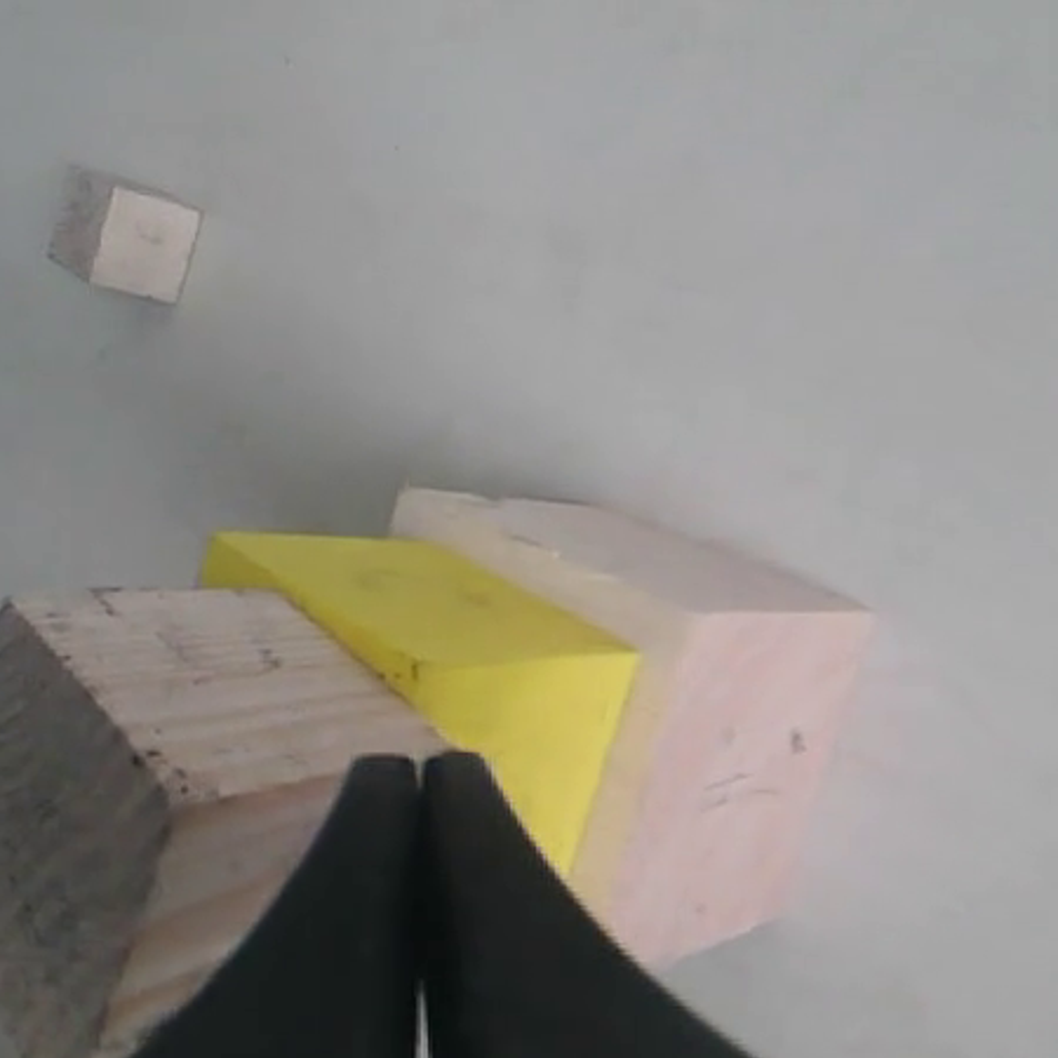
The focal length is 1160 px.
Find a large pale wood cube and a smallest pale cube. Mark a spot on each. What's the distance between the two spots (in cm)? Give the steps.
Large pale wood cube: pixel (161, 741), depth ≈ 14.5 cm
Smallest pale cube: pixel (123, 236), depth ≈ 45.9 cm
Offset across the image ≈ 16.1 cm
Depth offset = 45.9 - 14.5 = 31.4 cm
Total distance = sqrt(offset across the image^2 + depth offset^2) = sqrt(16.1^2 + 31.4^2) = 35.3 cm
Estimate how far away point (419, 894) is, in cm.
9.8
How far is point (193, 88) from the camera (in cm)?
48.4
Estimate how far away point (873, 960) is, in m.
0.265
